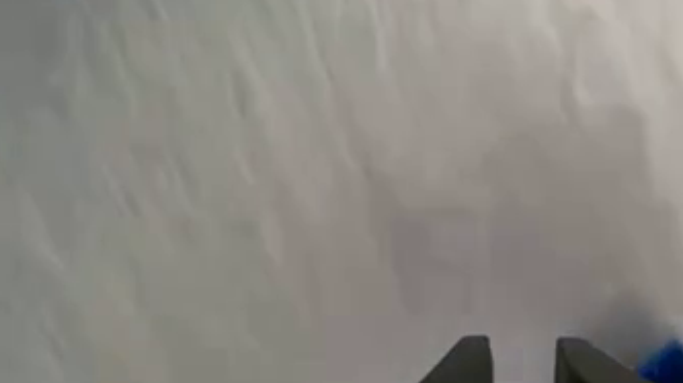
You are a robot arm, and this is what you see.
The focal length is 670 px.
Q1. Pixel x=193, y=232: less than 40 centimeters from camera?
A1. Yep.

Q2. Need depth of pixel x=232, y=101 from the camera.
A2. Roughly 19.6 centimeters.

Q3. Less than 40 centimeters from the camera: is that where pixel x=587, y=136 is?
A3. Yep.

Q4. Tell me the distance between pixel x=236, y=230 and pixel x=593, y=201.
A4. Roughly 9.9 centimeters.

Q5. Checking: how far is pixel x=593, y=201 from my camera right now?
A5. Roughly 16.3 centimeters.

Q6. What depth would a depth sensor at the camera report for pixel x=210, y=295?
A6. Roughly 20.2 centimeters.

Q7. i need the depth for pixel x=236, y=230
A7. Roughly 19.8 centimeters.

